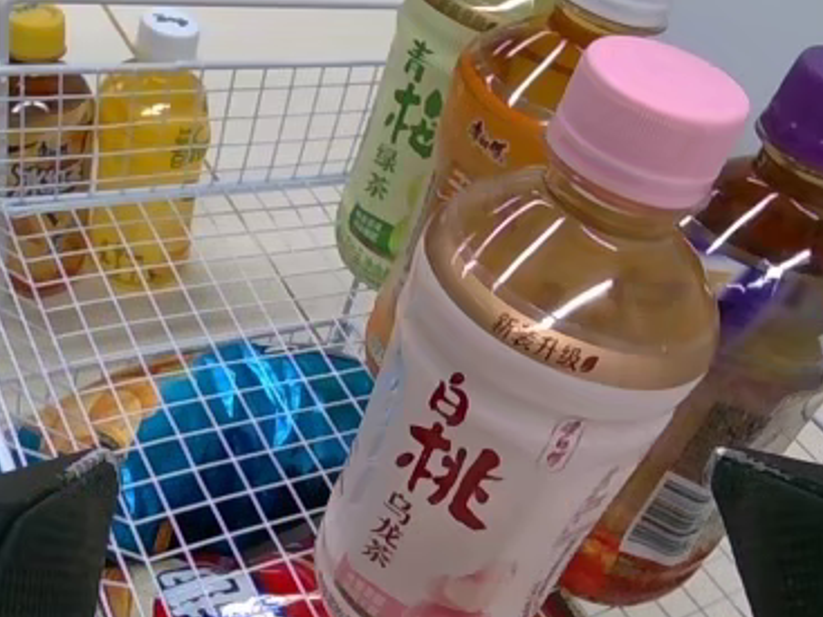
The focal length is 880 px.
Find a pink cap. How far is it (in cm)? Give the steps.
Location: (646, 126)
Opposite edges: (570, 82), (724, 160)
Apparent span = √((724 - 570)² + (160 - 82)²) = 173 px
Real span ≈ 3.2 cm
Distance from the camera = focal length · real span / apparent span = 880 · 3.2 / 173 = 16.3 cm
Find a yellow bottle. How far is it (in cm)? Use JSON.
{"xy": [153, 115], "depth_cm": 44.6}
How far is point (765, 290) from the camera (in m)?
0.208
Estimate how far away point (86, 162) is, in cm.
45.2
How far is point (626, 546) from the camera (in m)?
0.268
